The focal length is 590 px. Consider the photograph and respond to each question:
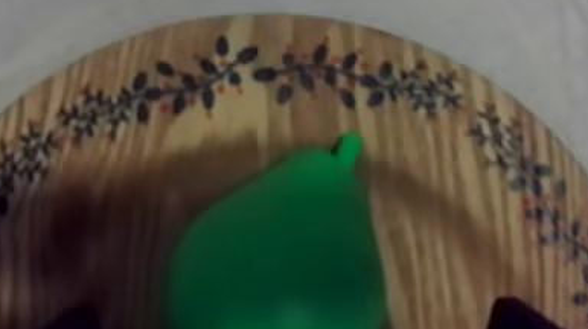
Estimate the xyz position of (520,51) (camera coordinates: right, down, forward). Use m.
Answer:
(0.102, -0.051, 0.247)

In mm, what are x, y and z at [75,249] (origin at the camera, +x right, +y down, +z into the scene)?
(-84, 33, 215)

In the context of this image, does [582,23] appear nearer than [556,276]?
No

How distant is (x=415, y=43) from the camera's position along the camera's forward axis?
231 millimetres

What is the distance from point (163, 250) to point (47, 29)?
11.2cm

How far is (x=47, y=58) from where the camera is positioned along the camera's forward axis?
9.40 inches

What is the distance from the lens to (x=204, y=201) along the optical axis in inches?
8.78

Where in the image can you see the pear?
(281,281)

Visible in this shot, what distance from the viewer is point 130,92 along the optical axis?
223 mm

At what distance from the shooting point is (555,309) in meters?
0.215

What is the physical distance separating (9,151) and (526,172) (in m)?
0.206

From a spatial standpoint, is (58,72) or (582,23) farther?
(582,23)

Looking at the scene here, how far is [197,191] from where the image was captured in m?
0.223

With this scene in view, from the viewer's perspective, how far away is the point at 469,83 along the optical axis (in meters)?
0.229

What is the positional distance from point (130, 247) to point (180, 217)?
23mm

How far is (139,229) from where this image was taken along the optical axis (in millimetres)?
220
